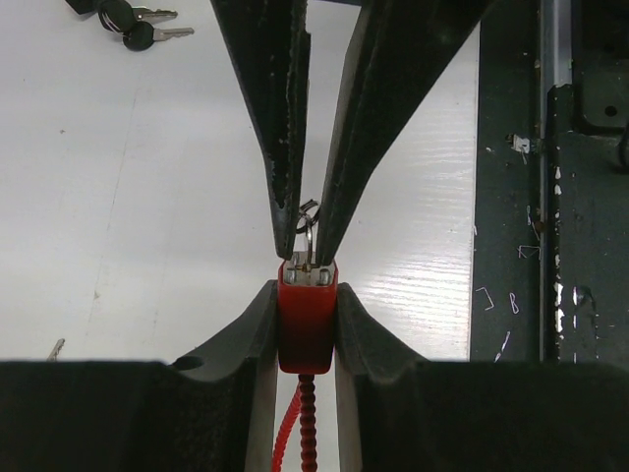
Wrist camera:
gripper lateral delta to the silver key at (153, 17) (cm) = left by 11.9
the silver key at (153, 17) forward distance from tips along the gripper's pointing direction (cm) = 23.1
